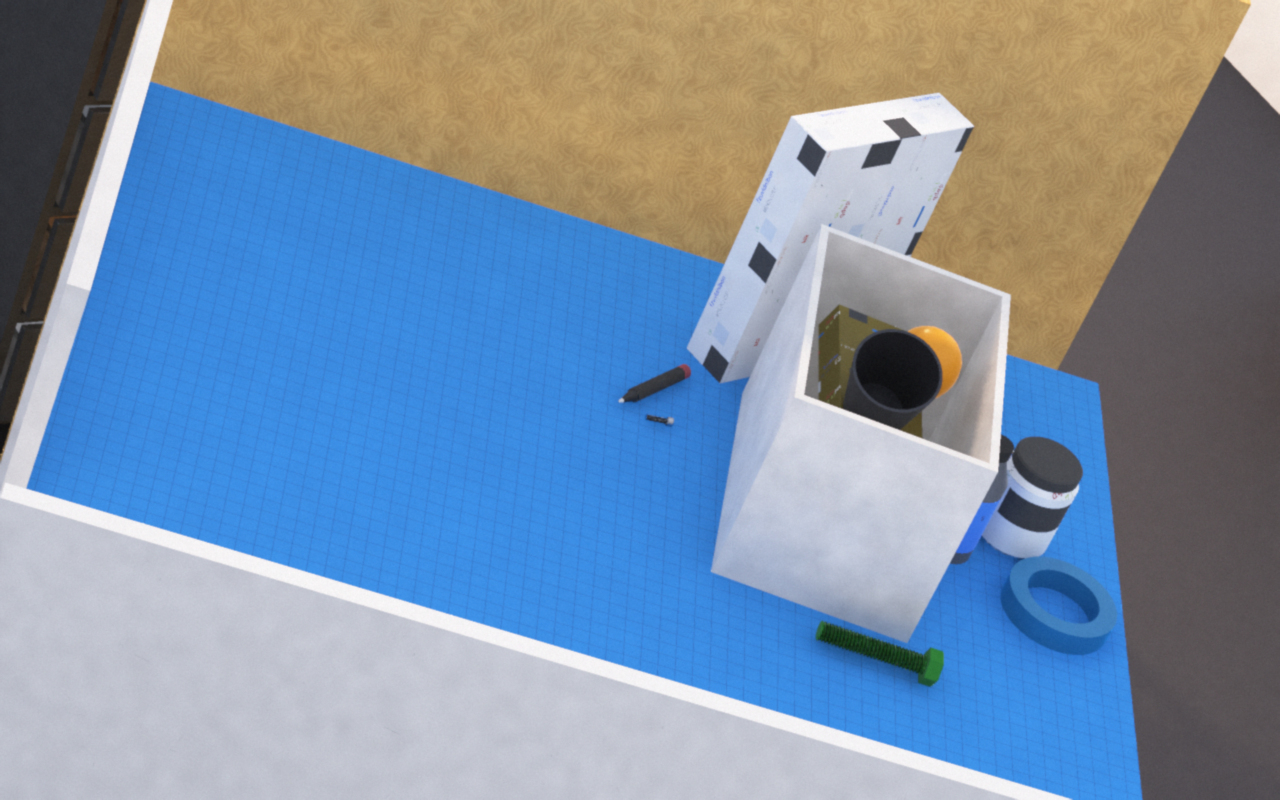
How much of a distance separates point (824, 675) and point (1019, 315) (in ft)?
2.749

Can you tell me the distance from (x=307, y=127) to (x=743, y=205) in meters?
0.487

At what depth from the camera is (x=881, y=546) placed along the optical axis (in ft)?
11.086

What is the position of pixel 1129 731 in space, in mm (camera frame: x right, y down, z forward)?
(467, 316, 3454)

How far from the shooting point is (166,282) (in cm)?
347.6

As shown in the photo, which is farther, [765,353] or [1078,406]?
[1078,406]

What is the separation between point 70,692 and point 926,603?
82.5cm

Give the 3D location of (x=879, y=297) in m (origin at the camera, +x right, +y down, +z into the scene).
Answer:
(0.236, -0.101, 3.570)

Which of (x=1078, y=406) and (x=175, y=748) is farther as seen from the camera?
(x=1078, y=406)

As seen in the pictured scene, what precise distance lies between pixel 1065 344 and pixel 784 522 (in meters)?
0.818

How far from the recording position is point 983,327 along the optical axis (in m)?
3.575

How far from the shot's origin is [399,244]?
3.659 meters

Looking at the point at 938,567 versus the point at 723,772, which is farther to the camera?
the point at 938,567

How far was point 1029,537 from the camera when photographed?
3.585 metres

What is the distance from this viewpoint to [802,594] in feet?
11.229

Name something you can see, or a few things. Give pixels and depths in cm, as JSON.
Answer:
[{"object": "jar", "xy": [1034, 497], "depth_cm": 355.5}, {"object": "bolt", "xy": [885, 652], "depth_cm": 338.4}]

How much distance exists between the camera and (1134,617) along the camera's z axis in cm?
507.7

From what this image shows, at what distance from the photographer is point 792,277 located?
3.612m
